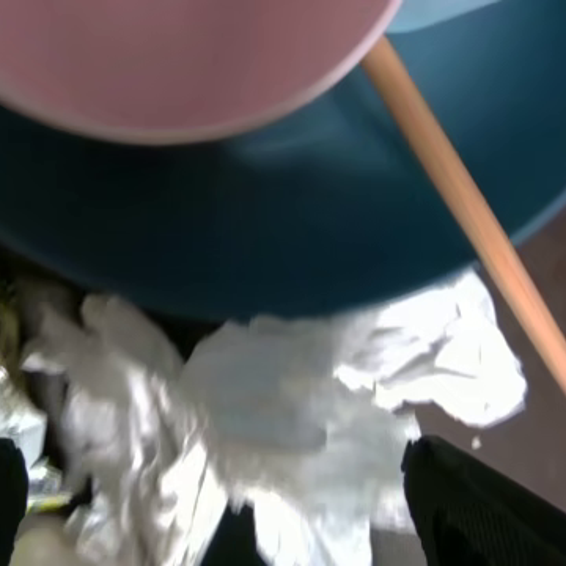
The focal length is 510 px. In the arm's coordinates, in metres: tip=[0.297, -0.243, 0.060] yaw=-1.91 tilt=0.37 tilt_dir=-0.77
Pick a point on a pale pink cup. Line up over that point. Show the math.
Pale pink cup: pixel (121, 77)
Spot straight below the gripper: (181, 389)
Error right in the image ≈ -0.014 m
Error up in the image ≈ 0.064 m
Image right, in the arm's axes = (cos(yaw), sin(yaw)) = (cos(-1.91), sin(-1.91)) = (-0.333, -0.943)
Image up, in the arm's axes = (-sin(yaw), cos(yaw)) = (0.943, -0.333)
Move = error right × image right + error up × image up = -0.014 × (-0.333, -0.943) + 0.064 × (0.943, -0.333) = (0.065, -0.008) m
Goal = tip + move = (0.297, -0.243) + (0.065, -0.008) = (0.362, -0.251) m
Length of the move = √(0.065² + (-0.008)²) = 0.065 m
Lined up already (within 0.02 m)? 0.065 ≥ 0.02, so no
